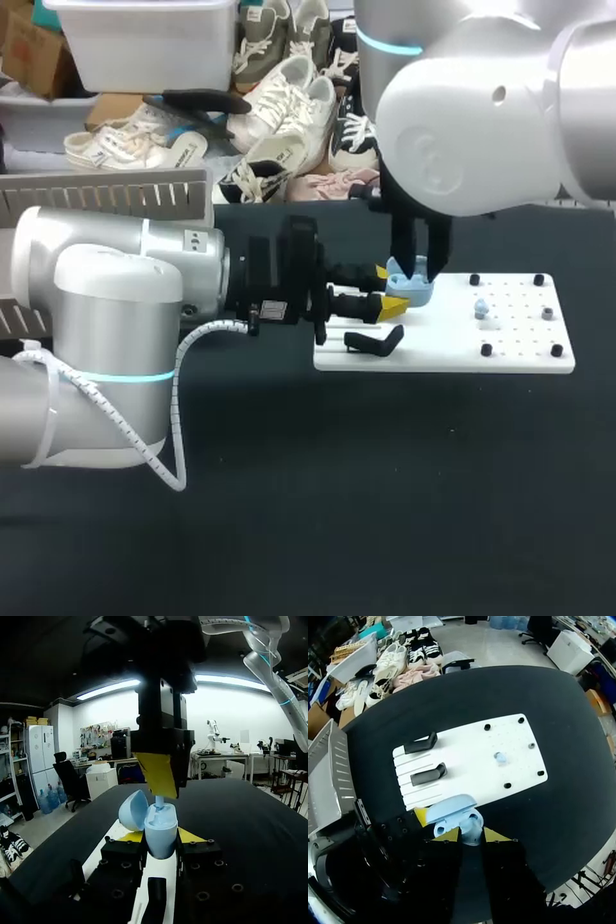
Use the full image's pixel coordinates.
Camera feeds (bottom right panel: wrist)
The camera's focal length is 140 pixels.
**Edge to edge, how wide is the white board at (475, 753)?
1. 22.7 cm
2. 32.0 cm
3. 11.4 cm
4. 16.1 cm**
4

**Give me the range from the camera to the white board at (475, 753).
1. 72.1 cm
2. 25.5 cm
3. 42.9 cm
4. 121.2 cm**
2

